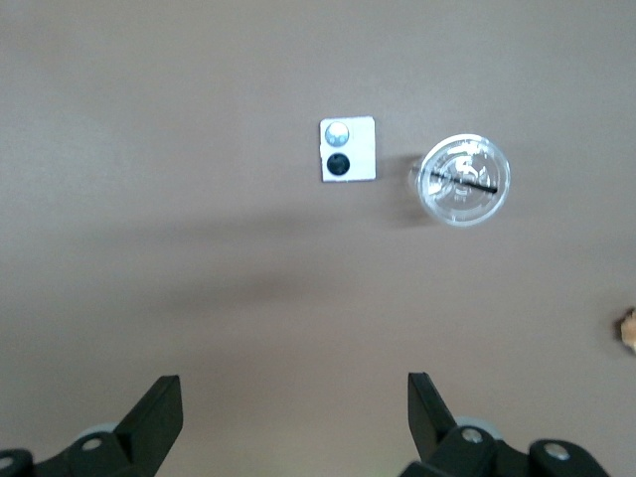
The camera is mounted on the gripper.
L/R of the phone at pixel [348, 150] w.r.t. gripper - right
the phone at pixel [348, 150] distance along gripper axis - 15.4 in
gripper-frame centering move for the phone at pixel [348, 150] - 2.1 in right, then 5.5 in up
